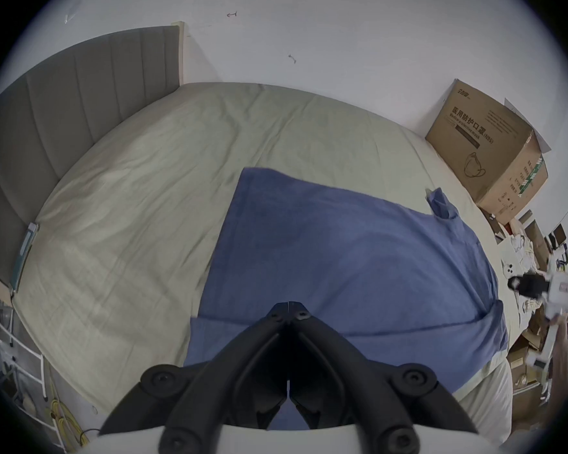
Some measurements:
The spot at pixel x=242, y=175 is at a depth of 11.6 inches.
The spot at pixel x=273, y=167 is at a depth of 12.7 inches.
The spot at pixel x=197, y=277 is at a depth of 7.4 inches.
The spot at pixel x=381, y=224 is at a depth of 11.4 inches.
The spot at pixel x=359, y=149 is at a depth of 17.5 inches.
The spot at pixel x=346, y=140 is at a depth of 18.2 inches.
